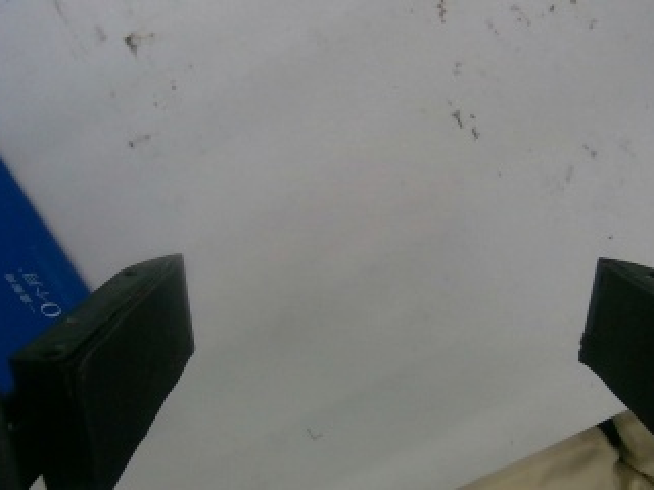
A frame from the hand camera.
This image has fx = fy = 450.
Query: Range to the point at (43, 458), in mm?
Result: Around 63 mm.
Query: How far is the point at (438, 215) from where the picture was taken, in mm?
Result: About 198 mm.
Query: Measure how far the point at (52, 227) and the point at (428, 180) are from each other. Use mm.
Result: Roughly 174 mm.
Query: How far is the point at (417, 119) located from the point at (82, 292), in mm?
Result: That's roughly 171 mm.
